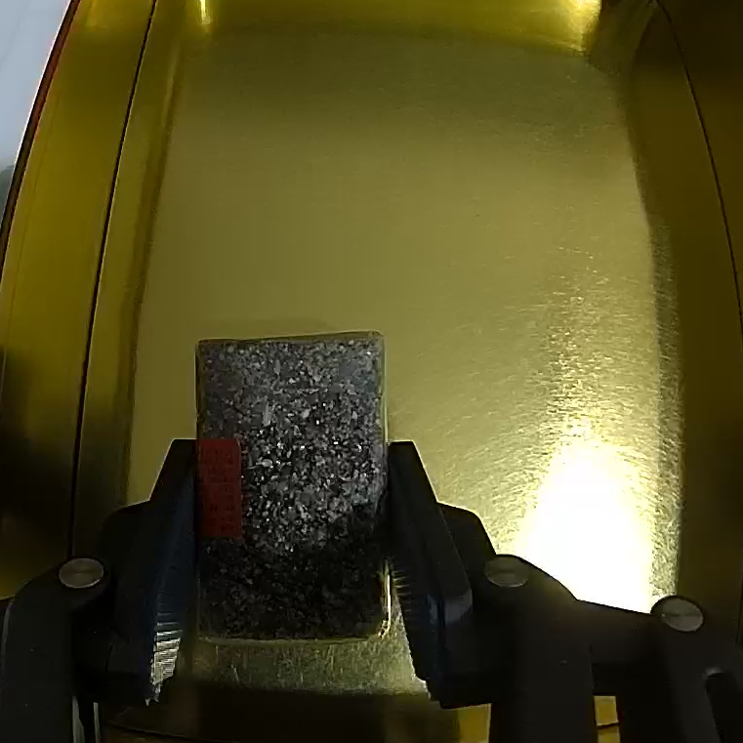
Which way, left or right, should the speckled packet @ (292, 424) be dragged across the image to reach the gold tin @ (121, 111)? left
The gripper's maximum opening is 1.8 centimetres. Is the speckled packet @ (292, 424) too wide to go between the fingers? yes
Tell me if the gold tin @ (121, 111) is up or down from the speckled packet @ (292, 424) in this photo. up
